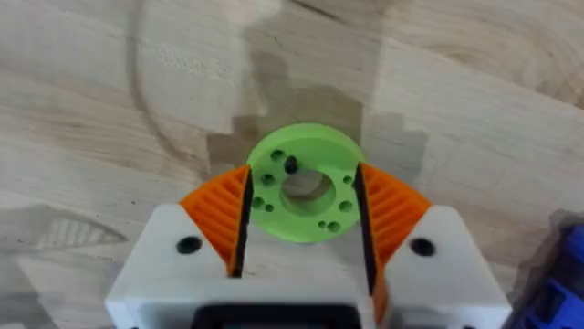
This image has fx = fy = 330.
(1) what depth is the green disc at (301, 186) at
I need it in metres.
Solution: 0.243 m
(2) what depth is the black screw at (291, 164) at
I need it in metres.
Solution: 0.220 m
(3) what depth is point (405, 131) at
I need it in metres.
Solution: 0.226 m
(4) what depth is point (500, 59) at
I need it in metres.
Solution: 0.205 m
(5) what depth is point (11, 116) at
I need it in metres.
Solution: 0.212 m
